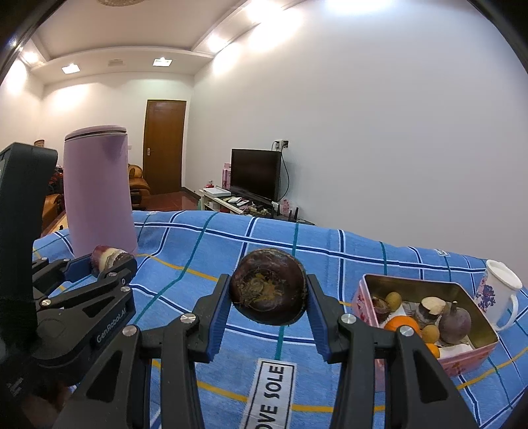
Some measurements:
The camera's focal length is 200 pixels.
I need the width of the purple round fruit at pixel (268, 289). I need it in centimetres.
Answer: ~4.2 cm
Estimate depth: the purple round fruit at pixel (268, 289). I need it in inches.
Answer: ~3.9 in
